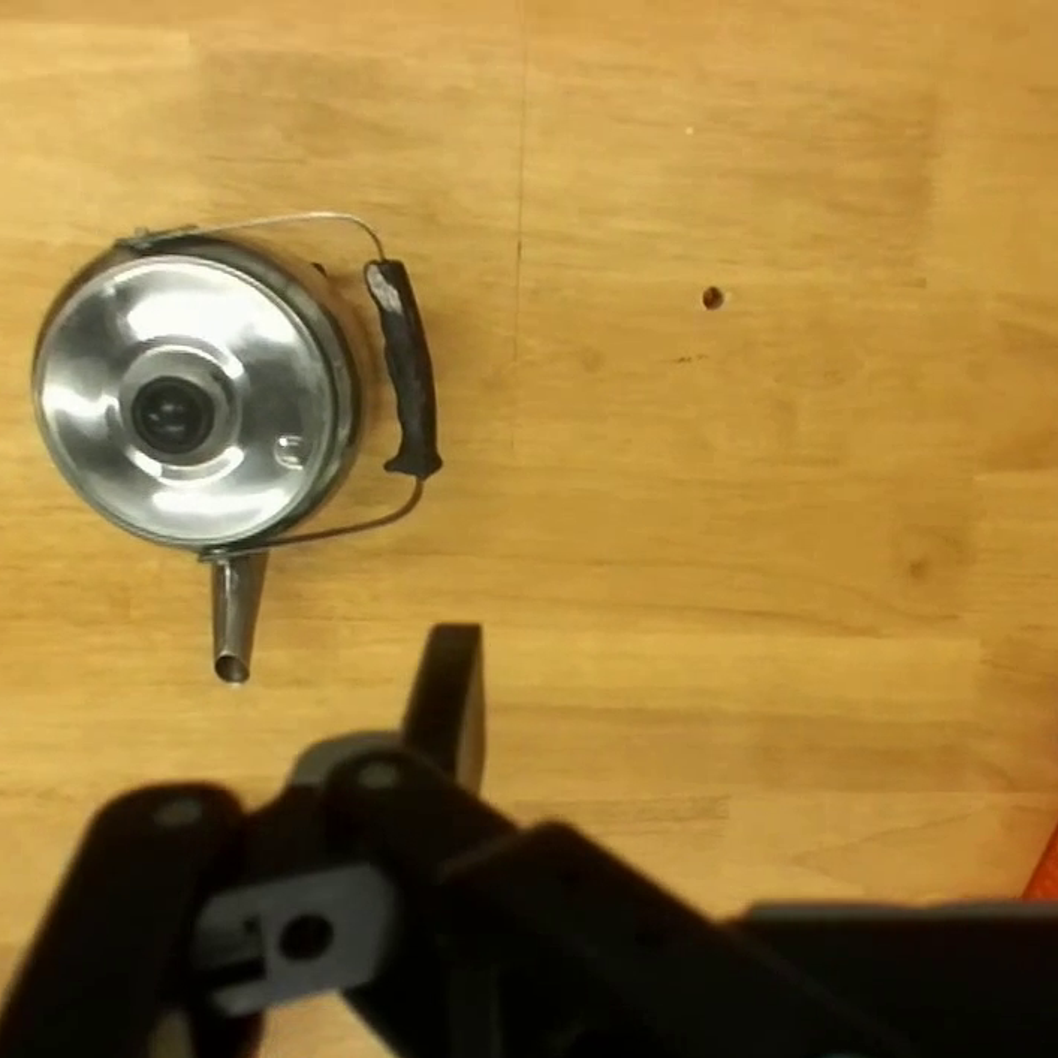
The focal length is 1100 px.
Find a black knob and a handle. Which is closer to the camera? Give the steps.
Black knob: at (169, 401), depth ≈ 34.4 cm
Handle: at (415, 461), depth ≈ 38.8 cm
Depths: 34.4 < 38.8
Closer to the camera: black knob
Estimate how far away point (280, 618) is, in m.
0.471
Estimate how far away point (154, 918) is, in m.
0.091
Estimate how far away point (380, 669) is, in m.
0.481
